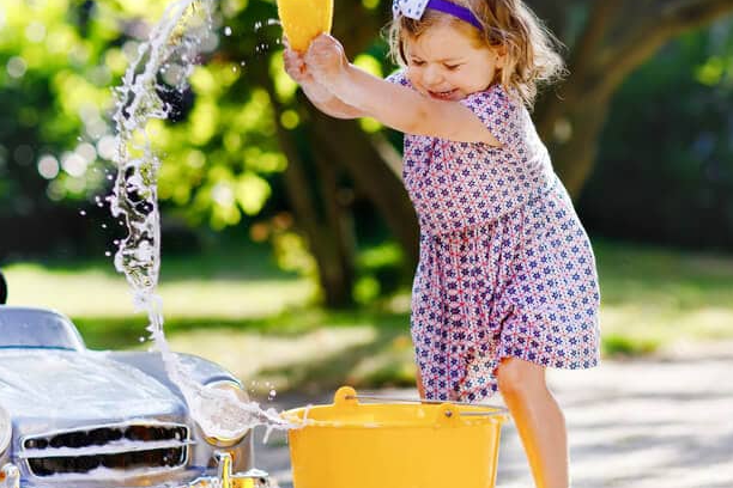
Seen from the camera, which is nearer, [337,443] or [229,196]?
[337,443]

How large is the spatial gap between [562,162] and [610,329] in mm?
1220

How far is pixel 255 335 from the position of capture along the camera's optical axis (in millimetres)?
17814

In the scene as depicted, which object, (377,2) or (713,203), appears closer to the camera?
(377,2)

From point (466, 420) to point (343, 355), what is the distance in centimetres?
984

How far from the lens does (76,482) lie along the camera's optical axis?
7033mm

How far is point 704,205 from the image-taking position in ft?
99.7

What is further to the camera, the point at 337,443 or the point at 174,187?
the point at 174,187

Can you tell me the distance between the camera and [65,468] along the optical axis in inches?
281

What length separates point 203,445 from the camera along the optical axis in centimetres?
734

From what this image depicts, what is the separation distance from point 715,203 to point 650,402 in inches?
673

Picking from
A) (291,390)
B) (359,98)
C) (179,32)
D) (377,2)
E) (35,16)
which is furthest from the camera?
(35,16)

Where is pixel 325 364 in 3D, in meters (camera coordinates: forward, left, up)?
(15.53, 0.24, -0.69)

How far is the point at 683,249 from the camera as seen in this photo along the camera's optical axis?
30.7 metres

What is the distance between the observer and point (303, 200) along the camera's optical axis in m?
20.5

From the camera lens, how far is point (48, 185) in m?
28.0

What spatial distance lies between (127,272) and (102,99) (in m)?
15.6

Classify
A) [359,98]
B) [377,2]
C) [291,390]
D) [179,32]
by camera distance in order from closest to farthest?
[359,98]
[179,32]
[291,390]
[377,2]

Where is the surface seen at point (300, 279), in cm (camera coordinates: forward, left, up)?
(2621, 64, -34)

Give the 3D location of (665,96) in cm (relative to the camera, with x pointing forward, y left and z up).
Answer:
(3006, -329, 163)

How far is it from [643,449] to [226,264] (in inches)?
719

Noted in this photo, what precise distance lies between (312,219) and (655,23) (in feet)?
11.8

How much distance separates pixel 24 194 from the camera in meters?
28.0
